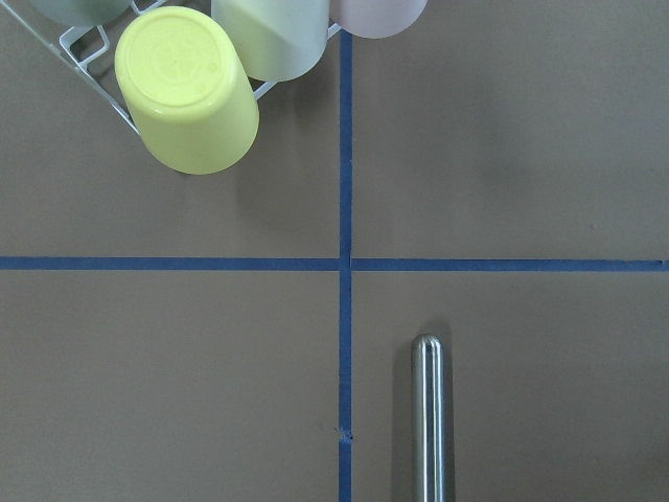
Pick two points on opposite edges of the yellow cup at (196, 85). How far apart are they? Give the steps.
Real span ≈ 6.0 cm
Endpoints: (130, 114), (242, 66)
Span in the image = √((242 − 130)² + (114 − 66)²) = 122 px
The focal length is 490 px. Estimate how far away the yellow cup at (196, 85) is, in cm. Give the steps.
Distance from the camera = focal length × real span ÷ span in the image = 490 × 6.0 ÷ 122 = 24.1 cm
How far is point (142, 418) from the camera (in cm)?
37.5
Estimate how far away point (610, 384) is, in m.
0.398
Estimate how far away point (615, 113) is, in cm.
40.7
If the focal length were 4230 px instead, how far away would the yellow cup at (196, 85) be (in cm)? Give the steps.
Distance from the camera = focal length × real span ÷ span in the image = 4230 × 6.0 ÷ 122 = 208.0 cm
